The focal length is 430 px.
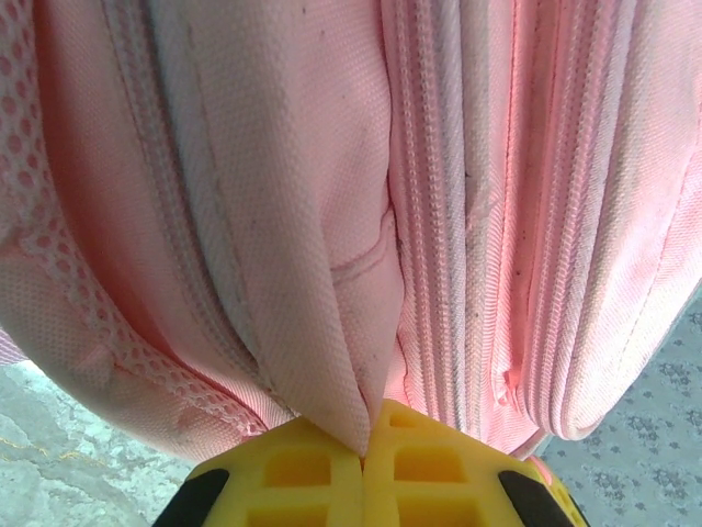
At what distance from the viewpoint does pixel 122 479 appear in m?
0.19

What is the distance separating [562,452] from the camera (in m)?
0.75

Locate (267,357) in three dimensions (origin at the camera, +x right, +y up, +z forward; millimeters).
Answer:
(-14, -15, 69)

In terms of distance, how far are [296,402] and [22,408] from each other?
0.471 feet

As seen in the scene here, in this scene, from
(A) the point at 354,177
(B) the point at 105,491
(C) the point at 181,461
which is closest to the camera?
(A) the point at 354,177

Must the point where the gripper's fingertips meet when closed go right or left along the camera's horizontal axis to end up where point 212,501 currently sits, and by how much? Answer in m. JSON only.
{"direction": "left", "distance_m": 0.020}

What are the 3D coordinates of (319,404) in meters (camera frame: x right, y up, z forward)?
(-0.006, -0.023, 0.070)

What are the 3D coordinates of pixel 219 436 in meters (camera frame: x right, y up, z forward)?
(-0.028, -0.036, 0.089)

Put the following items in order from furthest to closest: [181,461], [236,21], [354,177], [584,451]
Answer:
[584,451] > [181,461] > [354,177] > [236,21]

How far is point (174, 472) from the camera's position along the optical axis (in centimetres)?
21.3

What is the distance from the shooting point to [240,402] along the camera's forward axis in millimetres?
87

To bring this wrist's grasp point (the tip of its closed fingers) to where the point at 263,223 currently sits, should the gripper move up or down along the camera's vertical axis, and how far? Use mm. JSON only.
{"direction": "up", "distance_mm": 41}

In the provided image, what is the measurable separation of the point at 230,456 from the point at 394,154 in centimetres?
5.7

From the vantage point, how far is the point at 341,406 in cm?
6.9

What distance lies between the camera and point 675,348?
2.554 feet

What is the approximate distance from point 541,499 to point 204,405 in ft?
0.20

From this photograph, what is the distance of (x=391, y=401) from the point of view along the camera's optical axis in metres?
0.09

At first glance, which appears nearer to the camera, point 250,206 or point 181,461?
point 250,206

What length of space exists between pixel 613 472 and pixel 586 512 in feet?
0.26

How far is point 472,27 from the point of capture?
68mm

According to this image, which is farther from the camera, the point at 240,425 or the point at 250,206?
the point at 240,425

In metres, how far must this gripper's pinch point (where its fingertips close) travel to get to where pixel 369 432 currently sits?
0.02

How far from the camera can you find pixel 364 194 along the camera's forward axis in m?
0.07

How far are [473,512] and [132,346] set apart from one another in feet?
0.21

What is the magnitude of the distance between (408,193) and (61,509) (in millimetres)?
204

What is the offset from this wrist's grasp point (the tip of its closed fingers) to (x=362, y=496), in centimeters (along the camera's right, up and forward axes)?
(0.0, 0.4, -3.5)
